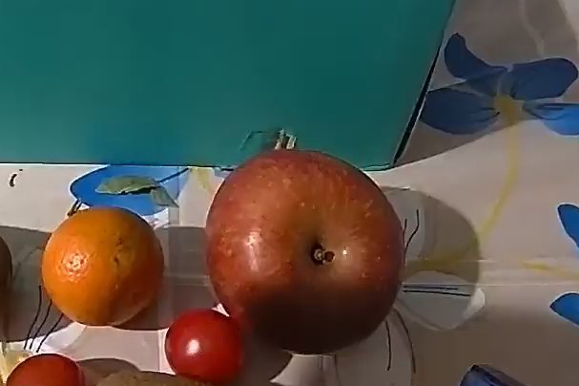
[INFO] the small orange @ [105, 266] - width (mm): 41
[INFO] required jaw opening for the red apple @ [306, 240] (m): 0.063
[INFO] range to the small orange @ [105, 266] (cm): 22.5
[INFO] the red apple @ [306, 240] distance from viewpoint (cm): 21.8
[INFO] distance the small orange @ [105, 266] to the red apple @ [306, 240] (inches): 2.5
